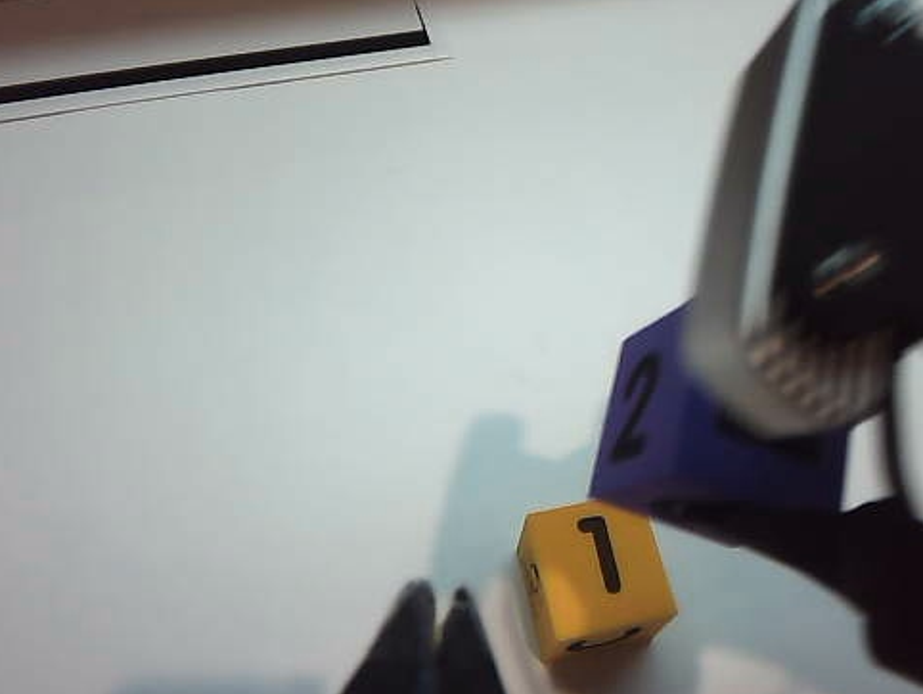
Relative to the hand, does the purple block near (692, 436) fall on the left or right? right
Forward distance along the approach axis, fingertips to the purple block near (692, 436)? 121 millimetres
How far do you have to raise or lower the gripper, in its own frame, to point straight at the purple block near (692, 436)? 74 millimetres down
